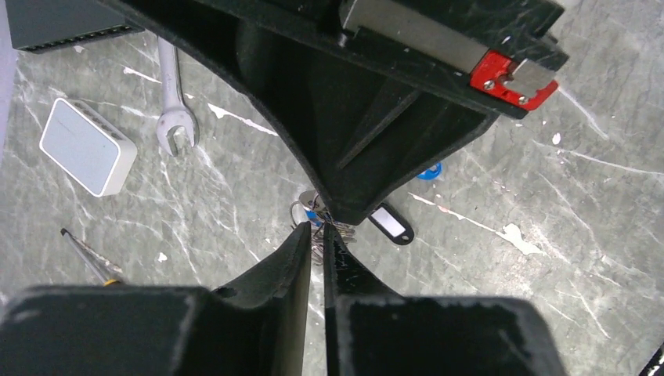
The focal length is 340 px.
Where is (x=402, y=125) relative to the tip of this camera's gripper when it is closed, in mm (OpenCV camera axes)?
(28, -38, -44)

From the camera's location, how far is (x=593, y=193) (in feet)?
0.83

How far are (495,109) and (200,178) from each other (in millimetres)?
325

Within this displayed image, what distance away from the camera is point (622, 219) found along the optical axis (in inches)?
9.83

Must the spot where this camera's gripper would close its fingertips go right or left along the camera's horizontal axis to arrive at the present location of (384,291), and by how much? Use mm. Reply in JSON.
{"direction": "right", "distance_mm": 18}

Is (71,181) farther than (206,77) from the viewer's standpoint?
Yes

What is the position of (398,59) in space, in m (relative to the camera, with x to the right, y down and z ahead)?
(0.013, -0.025, 0.066)

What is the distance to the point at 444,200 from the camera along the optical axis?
0.28 metres

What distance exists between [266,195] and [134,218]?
17.3 centimetres

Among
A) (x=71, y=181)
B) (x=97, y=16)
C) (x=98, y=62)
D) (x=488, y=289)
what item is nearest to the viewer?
(x=488, y=289)

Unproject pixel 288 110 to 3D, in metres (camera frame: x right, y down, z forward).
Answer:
(-0.012, -0.023, 0.096)

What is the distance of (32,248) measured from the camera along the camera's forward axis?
17.30 inches

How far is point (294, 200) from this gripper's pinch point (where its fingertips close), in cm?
17.7

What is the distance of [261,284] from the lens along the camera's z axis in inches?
3.22

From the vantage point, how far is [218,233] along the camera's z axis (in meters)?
0.35

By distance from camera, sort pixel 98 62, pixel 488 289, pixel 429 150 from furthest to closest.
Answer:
pixel 98 62 → pixel 488 289 → pixel 429 150

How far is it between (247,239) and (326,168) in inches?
9.67

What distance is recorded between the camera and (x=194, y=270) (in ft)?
1.21

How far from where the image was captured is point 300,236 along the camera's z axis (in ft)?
0.40

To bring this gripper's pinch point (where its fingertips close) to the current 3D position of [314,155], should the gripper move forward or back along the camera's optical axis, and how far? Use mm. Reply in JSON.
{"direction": "back", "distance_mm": 35}

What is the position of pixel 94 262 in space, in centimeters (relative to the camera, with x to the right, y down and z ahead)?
(-29.1, 8.8, 41.1)

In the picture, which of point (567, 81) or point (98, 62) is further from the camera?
point (98, 62)

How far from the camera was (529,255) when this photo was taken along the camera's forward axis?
0.27 metres

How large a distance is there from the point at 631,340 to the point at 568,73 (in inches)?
8.27

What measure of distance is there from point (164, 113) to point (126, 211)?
0.423 ft

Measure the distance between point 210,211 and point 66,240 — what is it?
219mm

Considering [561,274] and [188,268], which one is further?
[188,268]
